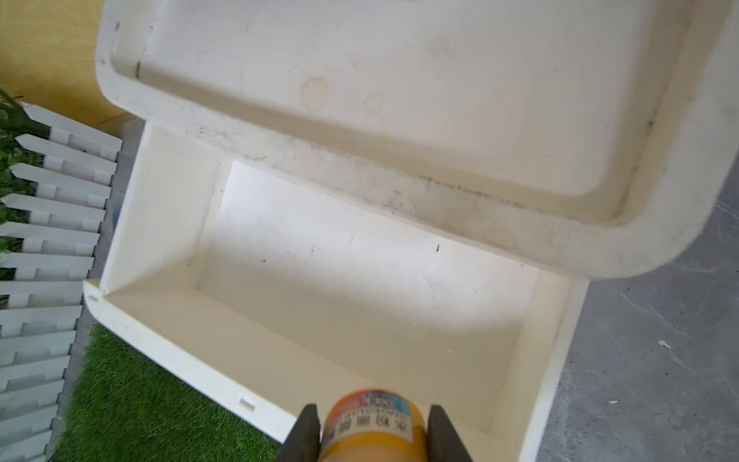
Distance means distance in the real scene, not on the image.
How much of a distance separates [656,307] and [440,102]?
12.61 inches

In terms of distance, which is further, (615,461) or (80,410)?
(80,410)

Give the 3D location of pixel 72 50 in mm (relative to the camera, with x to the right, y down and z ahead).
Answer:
(-364, -205, 389)

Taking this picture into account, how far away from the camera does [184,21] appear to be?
17.5 cm

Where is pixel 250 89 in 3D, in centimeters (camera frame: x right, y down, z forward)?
(-5.9, -6.5, 15.8)

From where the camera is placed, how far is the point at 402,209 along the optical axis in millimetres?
124

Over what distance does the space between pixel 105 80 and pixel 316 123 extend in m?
0.129

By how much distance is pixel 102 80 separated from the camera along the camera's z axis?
17.6 cm

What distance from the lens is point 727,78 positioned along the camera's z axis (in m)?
0.092

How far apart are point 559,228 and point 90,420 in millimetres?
628

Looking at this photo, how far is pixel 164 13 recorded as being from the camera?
18.0 centimetres

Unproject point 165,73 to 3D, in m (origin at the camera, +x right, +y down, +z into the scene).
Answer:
(-0.111, -0.080, 0.174)

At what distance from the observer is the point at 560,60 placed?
12.1 centimetres

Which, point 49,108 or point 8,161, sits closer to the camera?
point 8,161

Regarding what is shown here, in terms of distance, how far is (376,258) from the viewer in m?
0.225

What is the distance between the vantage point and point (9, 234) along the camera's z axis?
429 millimetres

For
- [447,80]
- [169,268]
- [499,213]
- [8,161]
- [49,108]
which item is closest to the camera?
[499,213]

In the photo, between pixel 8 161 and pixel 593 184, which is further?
pixel 8 161

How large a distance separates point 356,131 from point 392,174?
0.099 feet

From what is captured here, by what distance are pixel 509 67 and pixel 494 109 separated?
1.7 centimetres

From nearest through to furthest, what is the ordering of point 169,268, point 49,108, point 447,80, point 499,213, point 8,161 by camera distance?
point 499,213
point 447,80
point 169,268
point 8,161
point 49,108

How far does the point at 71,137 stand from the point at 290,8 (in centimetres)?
52.9

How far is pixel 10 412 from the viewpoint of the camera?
1.459 feet
